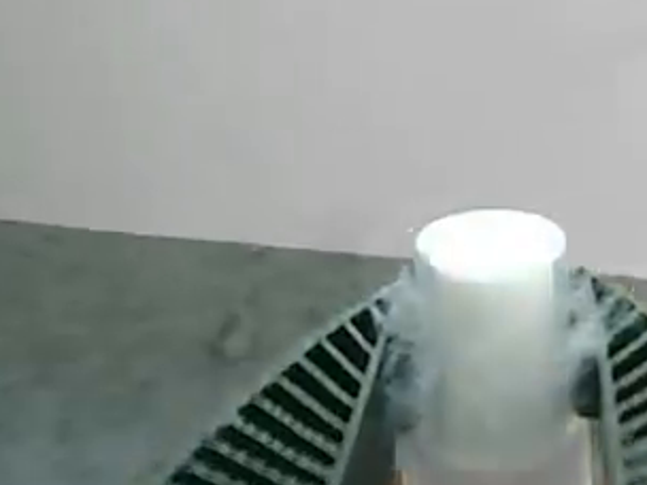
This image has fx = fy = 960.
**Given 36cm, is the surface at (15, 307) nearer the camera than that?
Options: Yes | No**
No

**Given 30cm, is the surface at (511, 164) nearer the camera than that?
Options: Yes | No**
No

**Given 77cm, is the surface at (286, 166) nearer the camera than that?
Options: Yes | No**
Yes

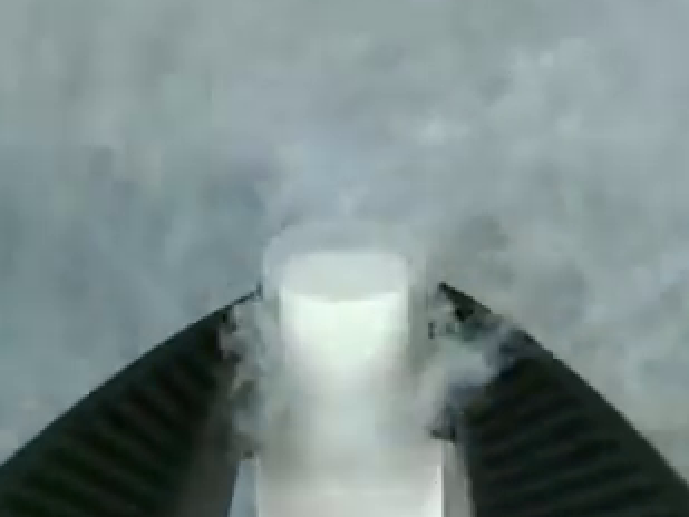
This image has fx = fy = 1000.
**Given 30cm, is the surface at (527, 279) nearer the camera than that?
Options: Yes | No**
Yes

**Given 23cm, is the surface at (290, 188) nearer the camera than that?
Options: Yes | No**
Yes

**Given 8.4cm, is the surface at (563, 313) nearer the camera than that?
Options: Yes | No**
No

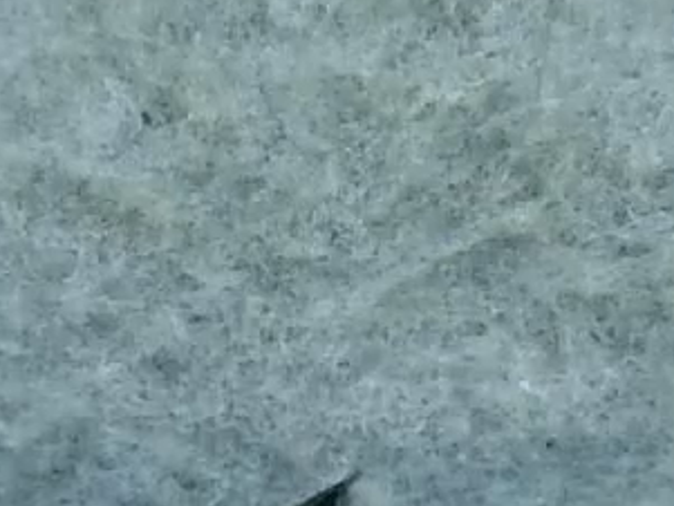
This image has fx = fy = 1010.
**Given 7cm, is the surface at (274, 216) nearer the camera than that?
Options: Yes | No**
No

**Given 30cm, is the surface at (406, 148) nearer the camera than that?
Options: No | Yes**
Yes

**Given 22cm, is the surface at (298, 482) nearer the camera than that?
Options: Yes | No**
Yes

